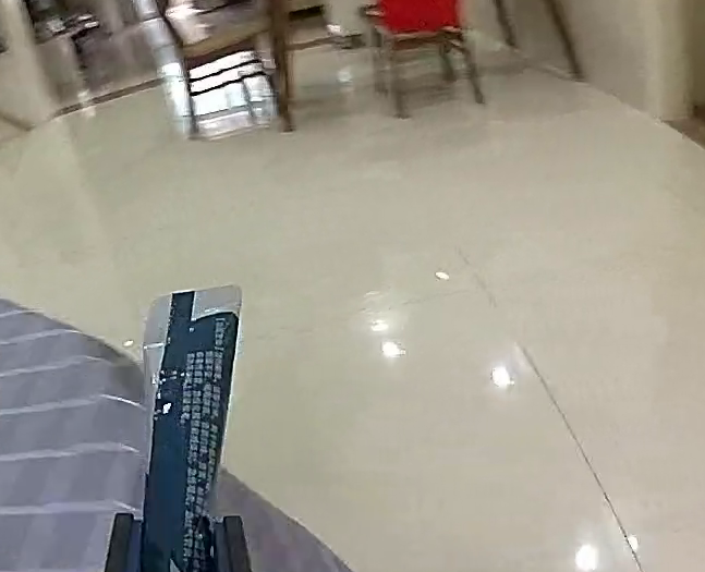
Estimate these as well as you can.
What's the camera depth reading for point column 169, row 563?
(A) 0.11 metres (B) 0.06 metres

(A)

Report the depth value at point column 2, row 216.
(A) 2.72 metres (B) 8.47 metres (C) 3.98 metres (D) 5.80 metres

(A)

Which has the larger distance to the camera, point column 539, row 318 or point column 306, row 235?
(A) point column 306, row 235 (B) point column 539, row 318

(A)

How far into the scene is point column 331, row 276, counting from the camera?
(A) 1.27 metres (B) 1.81 metres

(B)

Answer this for the image: point column 379, row 93 closer to the camera than point column 603, row 344?
(A) No (B) Yes

(A)

